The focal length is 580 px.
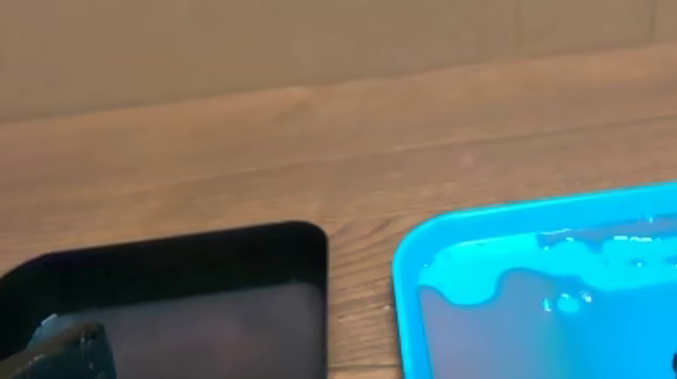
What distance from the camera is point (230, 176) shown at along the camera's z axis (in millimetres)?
486

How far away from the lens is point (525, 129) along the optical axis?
1.554ft

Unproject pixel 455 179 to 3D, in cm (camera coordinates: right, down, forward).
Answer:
(8.8, -0.8, 42.9)

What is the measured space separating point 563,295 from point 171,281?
0.227 m

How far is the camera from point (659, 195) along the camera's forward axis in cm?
35.6

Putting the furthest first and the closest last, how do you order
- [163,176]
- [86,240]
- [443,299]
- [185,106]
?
[185,106]
[163,176]
[86,240]
[443,299]

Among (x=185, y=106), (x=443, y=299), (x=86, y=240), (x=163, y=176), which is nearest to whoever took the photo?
(x=443, y=299)

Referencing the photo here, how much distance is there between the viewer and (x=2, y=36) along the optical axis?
607mm

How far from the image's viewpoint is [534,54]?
1.972 ft

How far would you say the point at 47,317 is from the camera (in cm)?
36.6

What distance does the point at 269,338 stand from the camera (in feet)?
1.071

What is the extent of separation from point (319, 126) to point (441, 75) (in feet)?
0.480

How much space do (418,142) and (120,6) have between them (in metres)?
0.332

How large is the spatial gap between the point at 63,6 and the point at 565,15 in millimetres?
506

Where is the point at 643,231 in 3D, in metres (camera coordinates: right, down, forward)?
(0.189, 0.026, 0.344)

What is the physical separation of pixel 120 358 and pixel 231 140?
24.7cm

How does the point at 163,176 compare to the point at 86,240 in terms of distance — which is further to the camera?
the point at 163,176

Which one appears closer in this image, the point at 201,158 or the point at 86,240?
the point at 86,240

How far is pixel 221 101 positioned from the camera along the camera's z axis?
61.6cm

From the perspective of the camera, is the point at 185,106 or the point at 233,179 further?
the point at 185,106

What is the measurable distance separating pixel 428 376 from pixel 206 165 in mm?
291

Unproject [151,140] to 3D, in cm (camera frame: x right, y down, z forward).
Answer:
(-17.3, -4.7, 56.3)

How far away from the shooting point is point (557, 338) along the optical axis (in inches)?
11.49
